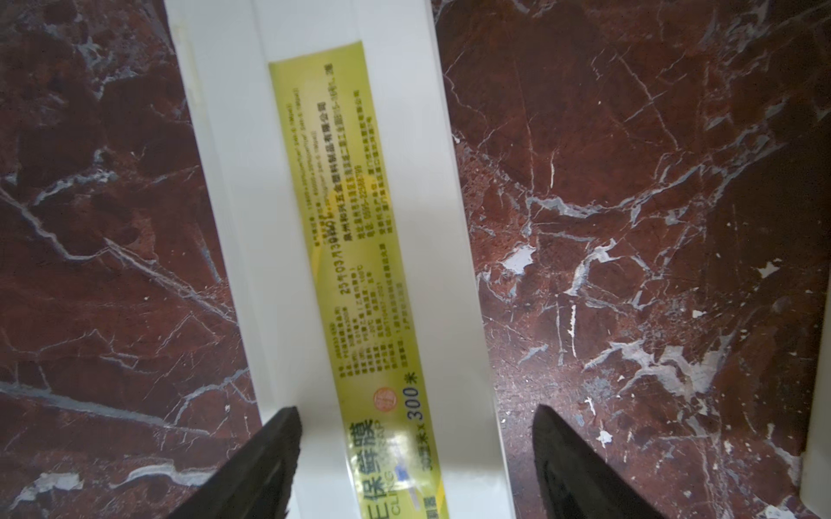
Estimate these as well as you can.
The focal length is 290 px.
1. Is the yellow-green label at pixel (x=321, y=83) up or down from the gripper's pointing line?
Up.
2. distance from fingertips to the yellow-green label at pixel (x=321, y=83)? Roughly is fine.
10 centimeters.
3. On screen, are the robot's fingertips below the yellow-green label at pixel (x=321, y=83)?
Yes.
